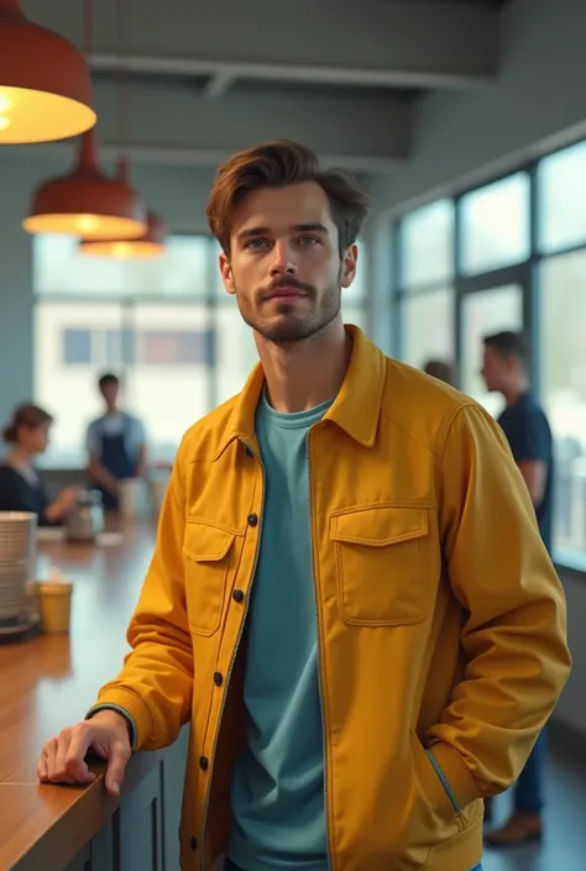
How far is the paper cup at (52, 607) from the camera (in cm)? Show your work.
Opposite edges: (53, 580), (53, 634)
Actual span ≈ 13.3 cm
Apparent span = 634 - 580 = 54 px
Focal length ≈ 1090 px
Distance = focal length * actual span / apparent span = 1090 * 13.3 / 54 = 268.5 cm
